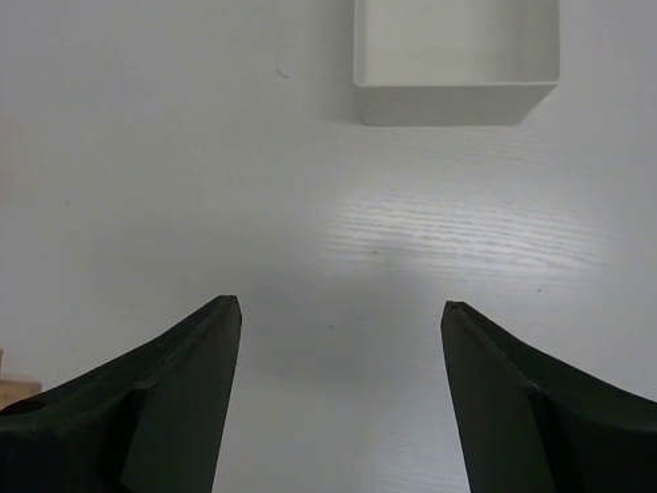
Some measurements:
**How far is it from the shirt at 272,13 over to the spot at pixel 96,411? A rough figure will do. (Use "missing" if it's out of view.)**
missing

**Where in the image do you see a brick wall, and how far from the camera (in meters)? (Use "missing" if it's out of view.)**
missing

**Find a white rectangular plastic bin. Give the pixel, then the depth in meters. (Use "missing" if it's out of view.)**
456,4, 0.39 m

